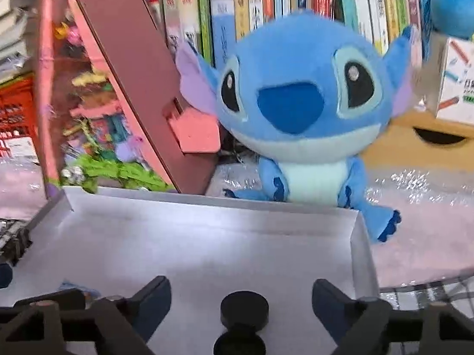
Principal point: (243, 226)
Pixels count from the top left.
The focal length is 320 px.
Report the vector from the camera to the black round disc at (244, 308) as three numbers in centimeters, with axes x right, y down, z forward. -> (0.0, 7.0, 21.0)
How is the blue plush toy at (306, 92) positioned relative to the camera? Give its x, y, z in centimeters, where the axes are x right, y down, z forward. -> (4.1, -7.5, 19.9)
